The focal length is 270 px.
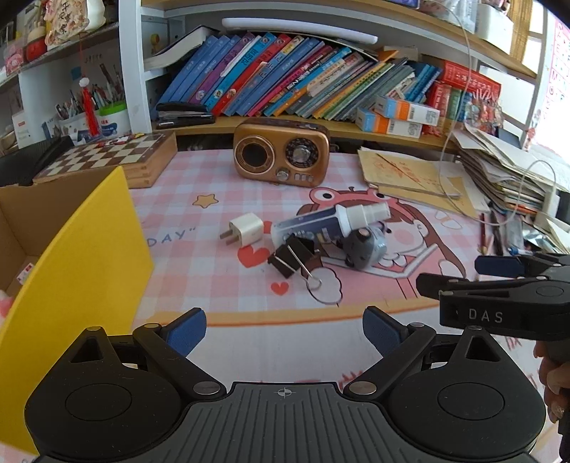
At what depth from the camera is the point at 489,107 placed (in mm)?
438

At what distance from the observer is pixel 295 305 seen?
23.3 cm

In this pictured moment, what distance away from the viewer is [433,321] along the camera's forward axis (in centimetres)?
22.3

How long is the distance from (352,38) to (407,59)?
14.1 centimetres

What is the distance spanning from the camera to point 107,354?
6.5 cm

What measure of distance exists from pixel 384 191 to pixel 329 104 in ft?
0.859

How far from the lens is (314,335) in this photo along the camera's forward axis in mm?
212

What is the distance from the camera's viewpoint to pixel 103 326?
0.158 m

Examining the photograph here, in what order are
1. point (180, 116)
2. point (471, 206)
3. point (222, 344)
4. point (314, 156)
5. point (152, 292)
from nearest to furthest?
1. point (222, 344)
2. point (152, 292)
3. point (314, 156)
4. point (471, 206)
5. point (180, 116)

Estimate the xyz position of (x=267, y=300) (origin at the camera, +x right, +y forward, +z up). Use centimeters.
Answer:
(-1.7, 23.6, -4.9)

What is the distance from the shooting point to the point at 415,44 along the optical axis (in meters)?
0.469

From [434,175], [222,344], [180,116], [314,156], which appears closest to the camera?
[222,344]

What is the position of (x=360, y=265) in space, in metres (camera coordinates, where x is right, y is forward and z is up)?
(0.074, 0.260, -0.019)

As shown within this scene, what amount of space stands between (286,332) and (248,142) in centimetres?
25.8

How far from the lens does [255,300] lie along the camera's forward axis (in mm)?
235

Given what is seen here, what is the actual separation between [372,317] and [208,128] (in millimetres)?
481

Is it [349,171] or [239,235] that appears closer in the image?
[239,235]

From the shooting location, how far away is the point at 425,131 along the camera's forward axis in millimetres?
520

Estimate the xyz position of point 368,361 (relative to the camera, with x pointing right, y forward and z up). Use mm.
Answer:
(67, 195, -94)

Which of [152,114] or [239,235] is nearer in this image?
[239,235]

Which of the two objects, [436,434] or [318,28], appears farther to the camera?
[318,28]

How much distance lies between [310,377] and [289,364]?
0.019 metres

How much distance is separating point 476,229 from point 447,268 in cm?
13.5
